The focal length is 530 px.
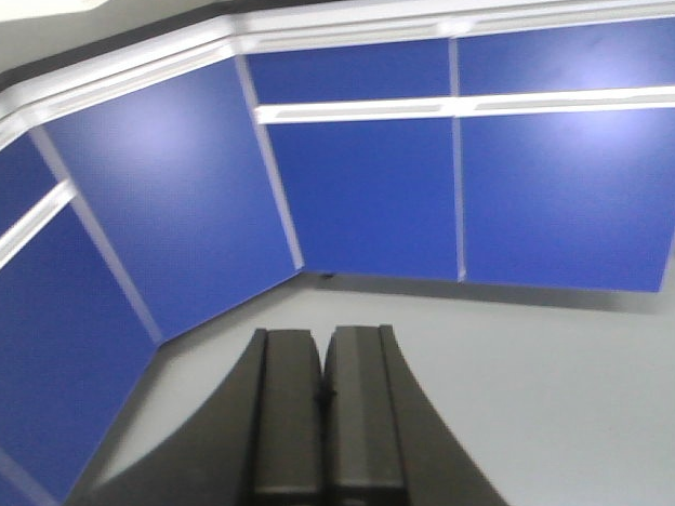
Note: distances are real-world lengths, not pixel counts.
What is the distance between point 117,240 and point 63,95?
298mm

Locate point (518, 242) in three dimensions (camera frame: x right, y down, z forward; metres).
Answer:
(0.373, -0.022, 1.108)

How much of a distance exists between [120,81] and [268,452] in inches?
37.34

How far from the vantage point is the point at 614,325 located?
44.73 inches

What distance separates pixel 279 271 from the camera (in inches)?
50.85

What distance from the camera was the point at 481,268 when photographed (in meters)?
1.182

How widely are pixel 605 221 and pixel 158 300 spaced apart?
92.2 centimetres

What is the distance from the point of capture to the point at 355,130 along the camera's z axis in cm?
101.8

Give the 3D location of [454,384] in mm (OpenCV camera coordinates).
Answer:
(237, 265, 1098)

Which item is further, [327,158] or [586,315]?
[586,315]

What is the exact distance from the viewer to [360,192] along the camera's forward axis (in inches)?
44.05

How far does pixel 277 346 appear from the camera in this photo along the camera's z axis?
110 millimetres

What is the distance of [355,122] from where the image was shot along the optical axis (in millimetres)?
1007

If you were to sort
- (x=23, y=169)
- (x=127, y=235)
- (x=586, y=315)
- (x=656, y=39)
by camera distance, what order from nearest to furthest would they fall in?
1. (x=656, y=39)
2. (x=23, y=169)
3. (x=127, y=235)
4. (x=586, y=315)

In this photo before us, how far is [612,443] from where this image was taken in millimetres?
959

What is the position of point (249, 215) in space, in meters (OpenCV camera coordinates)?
(-0.194, -0.082, 1.163)

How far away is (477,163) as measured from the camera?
1006mm

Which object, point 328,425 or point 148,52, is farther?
point 148,52

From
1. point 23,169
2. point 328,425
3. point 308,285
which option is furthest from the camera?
point 308,285

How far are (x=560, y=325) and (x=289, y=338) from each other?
1161 millimetres

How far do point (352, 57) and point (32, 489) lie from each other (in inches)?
36.12

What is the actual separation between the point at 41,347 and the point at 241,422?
3.176 ft

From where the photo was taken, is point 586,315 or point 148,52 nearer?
point 148,52
